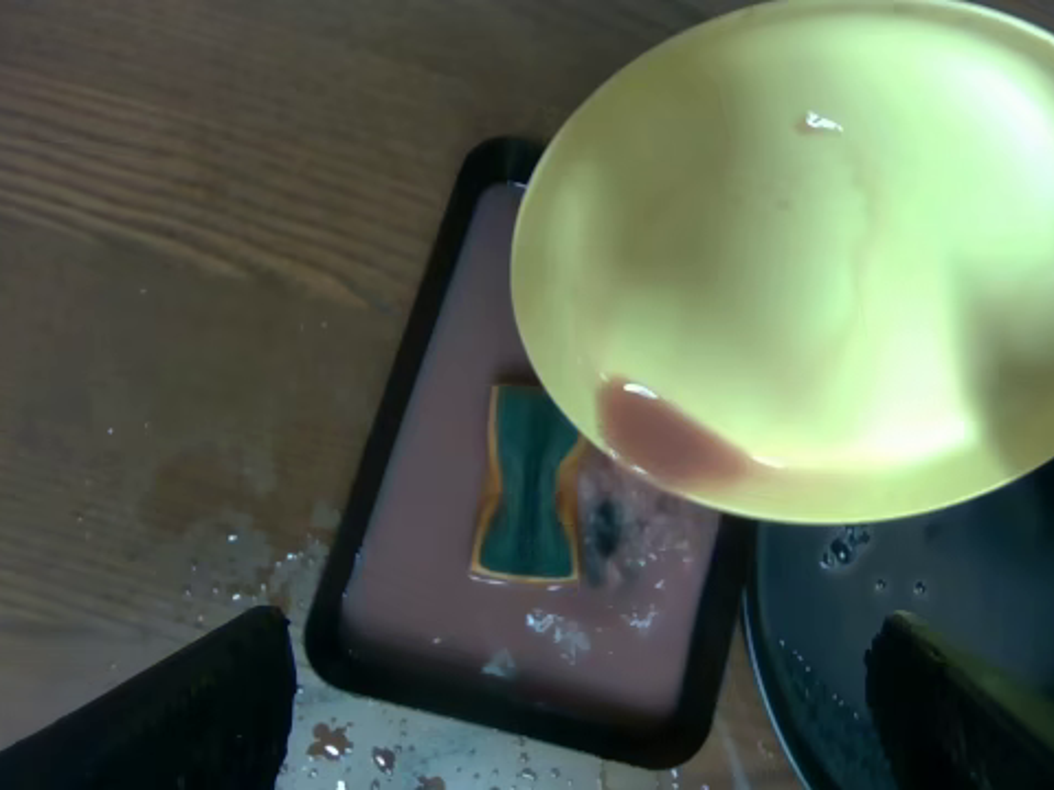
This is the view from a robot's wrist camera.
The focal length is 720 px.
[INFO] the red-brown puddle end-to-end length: 5.1 cm.
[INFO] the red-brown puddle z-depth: 23.7 cm.
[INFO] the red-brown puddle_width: 2.2 cm.
